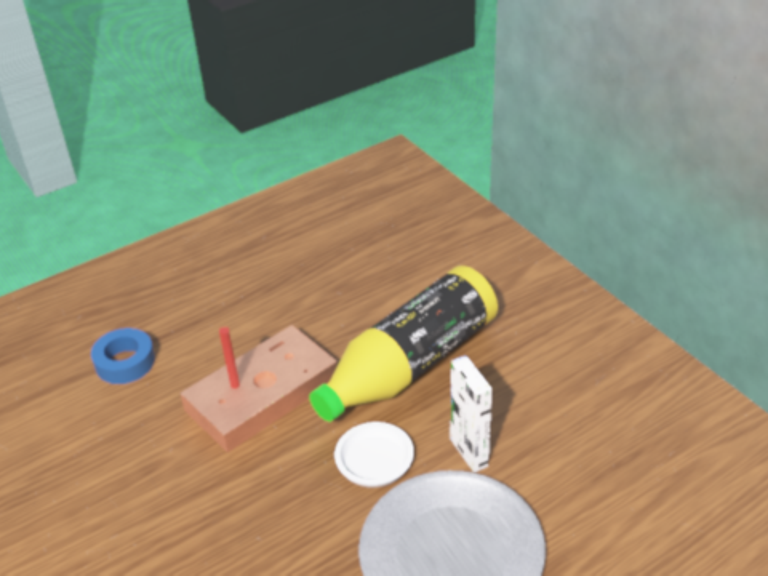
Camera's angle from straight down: 48°
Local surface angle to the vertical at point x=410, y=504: 70°
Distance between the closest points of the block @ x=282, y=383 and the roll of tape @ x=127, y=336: 0.06 metres
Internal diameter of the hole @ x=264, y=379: 0.02 metres
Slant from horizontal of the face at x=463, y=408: 90°
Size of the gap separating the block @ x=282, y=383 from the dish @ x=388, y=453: 0.06 metres
